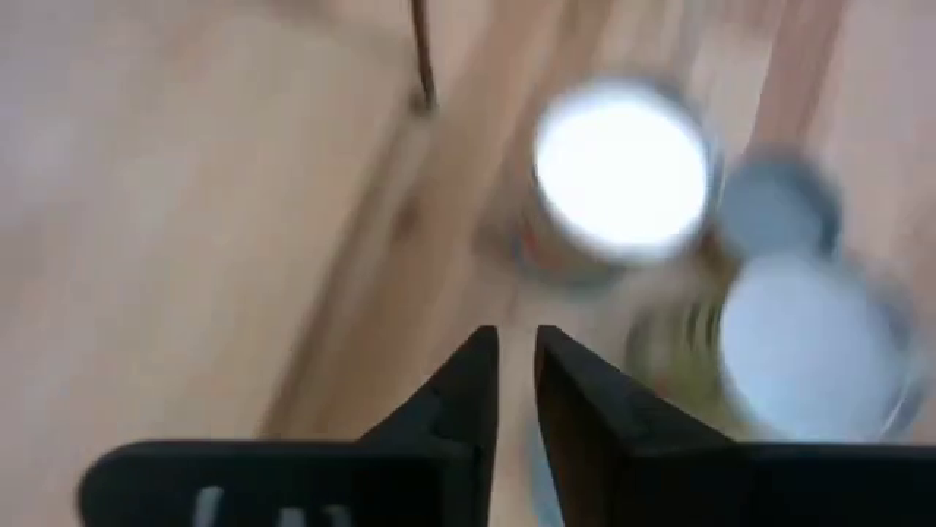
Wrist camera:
The left/right displacement of the white-topped can at (622,167) relative to the tool tip is 4 cm right.
Moving straight along its axis, the tool tip reaches the level of the white-topped can at (622,167) after 8 cm.
